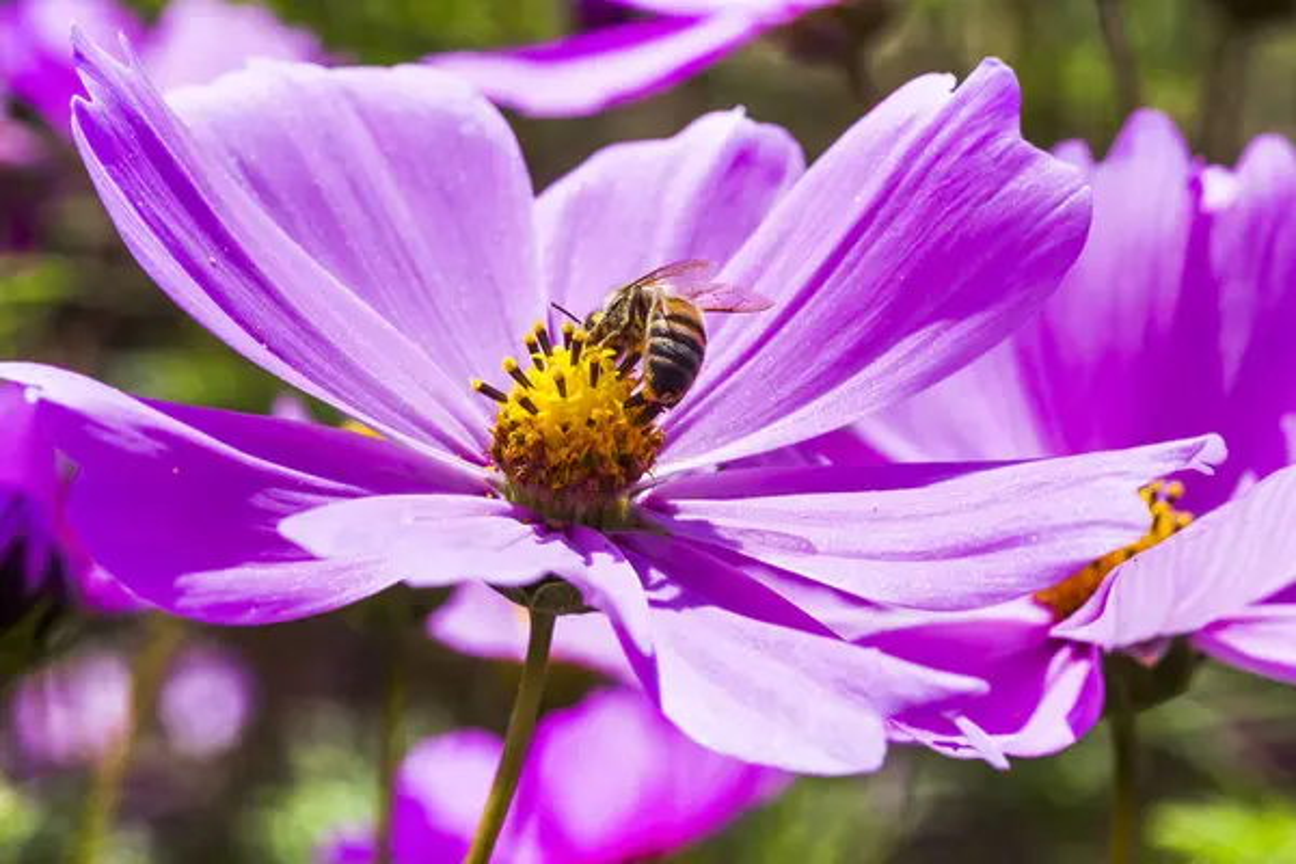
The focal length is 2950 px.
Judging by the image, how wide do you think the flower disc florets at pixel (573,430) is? Roughly 0.5 inches.
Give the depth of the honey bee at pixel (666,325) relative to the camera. Roughly 8.5 inches.
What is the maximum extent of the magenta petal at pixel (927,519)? Roughly 1.4 inches.
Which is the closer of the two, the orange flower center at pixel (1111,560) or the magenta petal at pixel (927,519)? The magenta petal.
